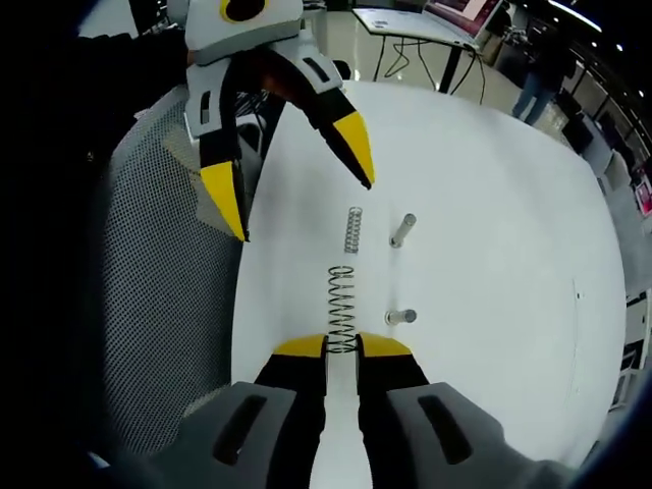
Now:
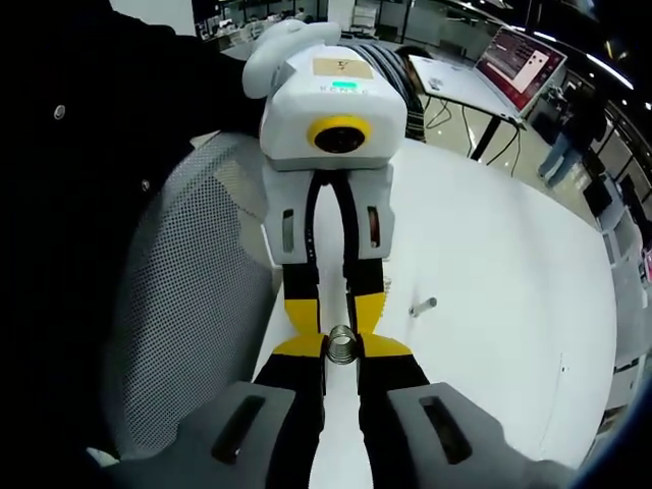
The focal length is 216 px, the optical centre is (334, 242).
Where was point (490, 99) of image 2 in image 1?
[441, 31]
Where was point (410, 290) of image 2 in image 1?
[387, 219]
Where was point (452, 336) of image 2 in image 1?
[447, 265]
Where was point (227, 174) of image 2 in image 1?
[172, 139]
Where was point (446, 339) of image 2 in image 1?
[440, 269]
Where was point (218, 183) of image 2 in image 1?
[165, 151]
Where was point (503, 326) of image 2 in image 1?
[503, 249]
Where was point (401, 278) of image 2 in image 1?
[373, 208]
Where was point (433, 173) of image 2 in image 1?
[392, 107]
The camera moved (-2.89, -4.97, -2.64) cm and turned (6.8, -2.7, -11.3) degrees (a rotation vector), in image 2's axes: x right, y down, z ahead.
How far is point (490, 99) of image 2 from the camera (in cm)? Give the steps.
In image 1: (441, 31)
Lens distortion: too large to triangulate
Depth ~ 34.1 cm
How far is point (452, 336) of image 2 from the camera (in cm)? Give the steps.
In image 1: (447, 265)
Lens distortion: too large to triangulate
Depth ~ 24.7 cm
